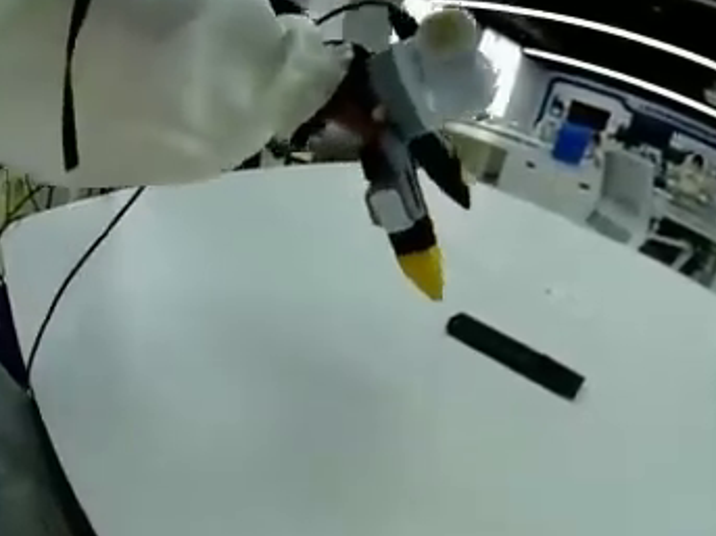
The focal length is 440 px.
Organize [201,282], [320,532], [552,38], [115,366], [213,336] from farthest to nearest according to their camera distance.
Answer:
[552,38]
[201,282]
[213,336]
[115,366]
[320,532]

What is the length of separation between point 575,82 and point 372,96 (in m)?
5.47

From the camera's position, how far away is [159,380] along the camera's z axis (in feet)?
1.04

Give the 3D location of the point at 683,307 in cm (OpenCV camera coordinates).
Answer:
(60.1, 5.2, 65.9)

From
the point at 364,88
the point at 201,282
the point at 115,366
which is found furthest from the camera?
the point at 201,282

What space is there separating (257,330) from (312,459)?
0.16 m

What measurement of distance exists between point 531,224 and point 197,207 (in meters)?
0.69

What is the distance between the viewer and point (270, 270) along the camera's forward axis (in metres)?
0.51

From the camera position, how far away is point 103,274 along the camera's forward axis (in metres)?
0.46

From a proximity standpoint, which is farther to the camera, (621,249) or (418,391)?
(621,249)

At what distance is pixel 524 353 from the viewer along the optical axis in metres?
0.41

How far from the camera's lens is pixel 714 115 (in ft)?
11.91

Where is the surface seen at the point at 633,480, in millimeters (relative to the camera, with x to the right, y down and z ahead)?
(211, 164, 264)

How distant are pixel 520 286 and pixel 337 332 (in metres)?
0.30

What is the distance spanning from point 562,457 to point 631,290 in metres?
0.52

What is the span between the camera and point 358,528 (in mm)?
222

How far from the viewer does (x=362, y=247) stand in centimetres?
61.9

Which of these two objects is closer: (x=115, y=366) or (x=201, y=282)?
(x=115, y=366)

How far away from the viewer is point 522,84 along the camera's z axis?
4.91 meters

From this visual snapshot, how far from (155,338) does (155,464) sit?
5.59 inches

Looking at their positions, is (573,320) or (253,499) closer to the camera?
(253,499)

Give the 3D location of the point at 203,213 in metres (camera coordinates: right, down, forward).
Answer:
(-0.245, -0.091, 0.664)

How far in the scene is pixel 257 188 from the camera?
32.44 inches
